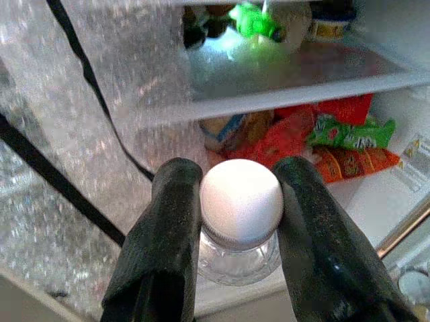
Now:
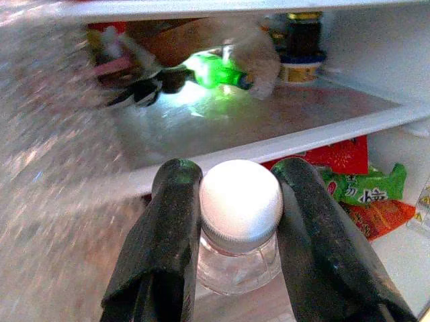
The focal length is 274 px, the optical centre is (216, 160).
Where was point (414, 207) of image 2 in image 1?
[399, 157]
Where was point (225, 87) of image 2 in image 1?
[260, 37]
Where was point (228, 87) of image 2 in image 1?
[263, 38]
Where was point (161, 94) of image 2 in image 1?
[206, 39]
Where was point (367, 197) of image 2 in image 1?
[360, 143]
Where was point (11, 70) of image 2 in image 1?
[153, 44]
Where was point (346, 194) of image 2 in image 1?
[344, 139]
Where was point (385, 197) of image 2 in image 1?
[374, 145]
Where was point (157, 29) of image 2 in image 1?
out of view
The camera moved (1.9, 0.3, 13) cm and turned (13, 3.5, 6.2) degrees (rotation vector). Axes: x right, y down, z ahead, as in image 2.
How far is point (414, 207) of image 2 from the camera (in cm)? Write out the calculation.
Match in image 1: (399, 157)
Lens distortion: small
Corrected for the turn = (399, 157) rotated by (-13, -3.5, -6.2) degrees = (380, 200)
Parallax in x = 380 - 414 = -34 px
Pixels from centre = 380 - 216 = 164 px
Depth = (focal length * move right - pixels from centre * move ahead) / parallax = (274 * 1.9 - 164 * 13) / (-34) = (520.6 - 2132) / (-34) = -1611.4 / (-34) = 47.4 cm
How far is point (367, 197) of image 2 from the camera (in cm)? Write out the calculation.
Match in image 1: (360, 143)
Lens distortion: small
Corrected for the turn = (360, 143) rotated by (-13, -3.5, -6.2) degrees = (341, 191)
Parallax in x = 341 - 367 = -26 px
Pixels from centre = 341 - 216 = 125 px
Depth = (focal length * move right - pixels from centre * move ahead) / parallax = (274 * 1.9 - 125 * 13) / (-26) = (520.6 - 1625) / (-26) = -1104.4 / (-26) = 42.5 cm
